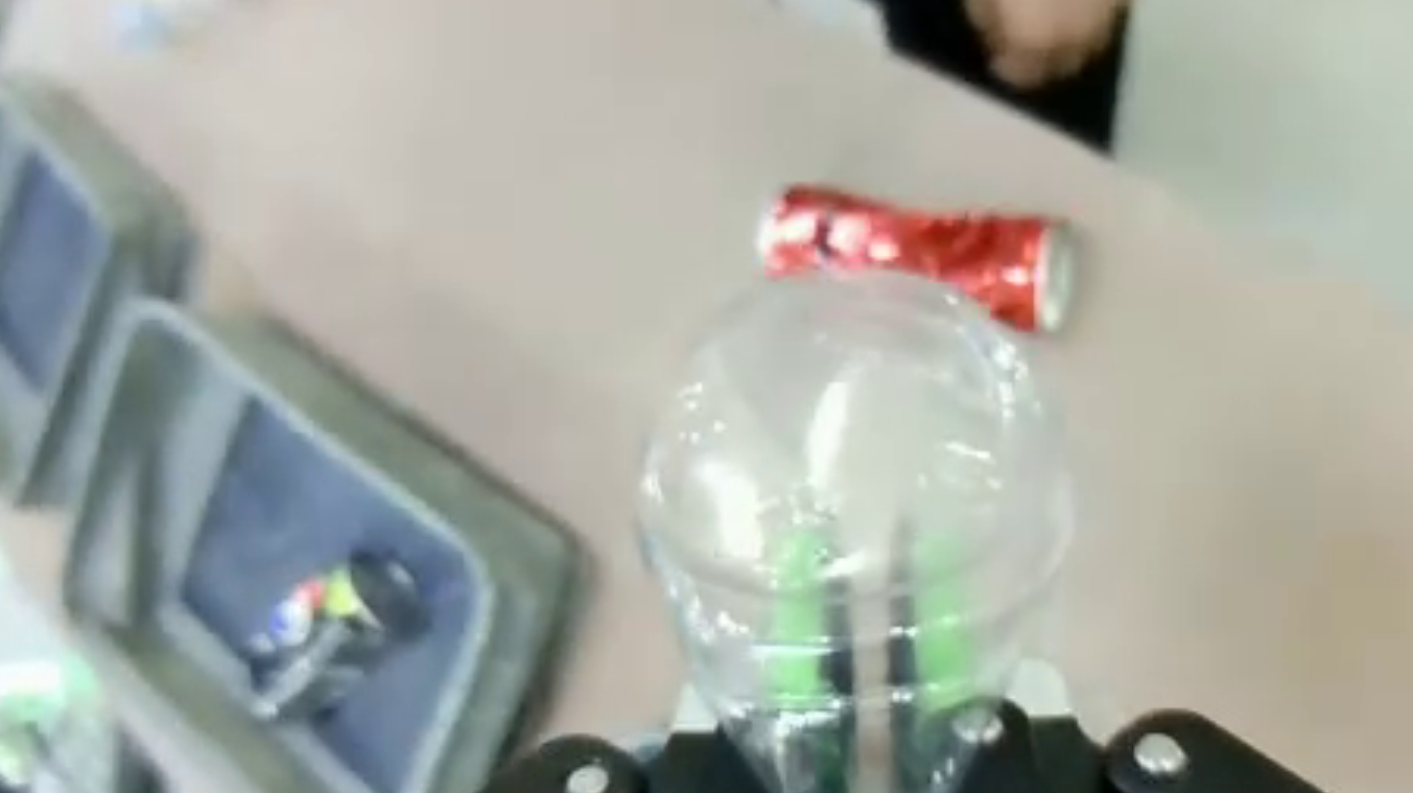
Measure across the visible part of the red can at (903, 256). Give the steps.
True size ~ 12.9 cm
Opposite edges: (758, 236), (1069, 279)
Apparent size = sqrt((1069 - 758)**2 + (279 - 236)**2) = 314 px
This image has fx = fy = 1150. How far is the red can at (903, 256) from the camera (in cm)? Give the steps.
Depth = focal length * true size / apparent size = 1150 * 12.9 / 314 = 47.2 cm
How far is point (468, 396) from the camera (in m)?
0.578
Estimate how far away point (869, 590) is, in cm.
10.1
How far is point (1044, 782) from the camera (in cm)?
10.1
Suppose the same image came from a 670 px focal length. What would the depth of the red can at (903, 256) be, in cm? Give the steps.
Depth = focal length * true size / apparent size = 670 * 12.9 / 314 = 27.5 cm
